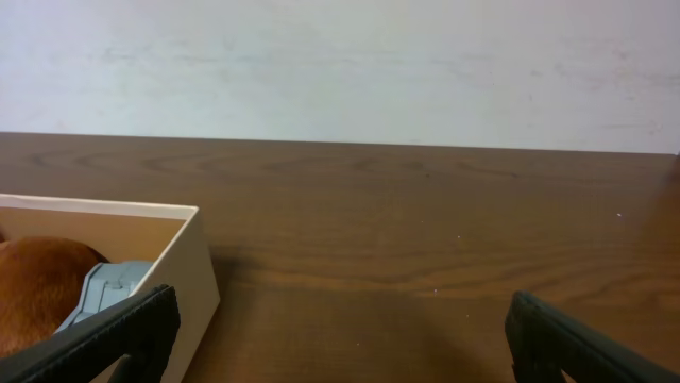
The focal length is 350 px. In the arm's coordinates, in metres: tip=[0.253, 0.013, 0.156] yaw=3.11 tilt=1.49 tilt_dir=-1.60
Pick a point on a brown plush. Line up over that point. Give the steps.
Brown plush: at (46, 264)
Going straight down, the gripper lands: below the picture
Error right in the picture: about -0.203 m
Error up in the picture: about 0.113 m
Picture right, in the arm's axes = (cos(yaw), sin(yaw)) = (cos(3.11), sin(3.11)) = (-1.000, 0.032)
Picture up, in the arm's axes = (-sin(yaw), cos(yaw)) = (-0.032, -1.000)
Move = error right * picture right + error up * picture up = -0.203 * (-1.000, 0.032) + 0.113 * (-0.032, -1.000) = (0.199, -0.119) m
Goal = tip + move = (0.253, 0.013) + (0.199, -0.119) = (0.452, -0.106) m
Length of the move = sqrt(0.199^2 + (-0.119)^2) = 0.232 m
Lined up before the move (within 0.02 m)? 0.232 >= 0.02, so no
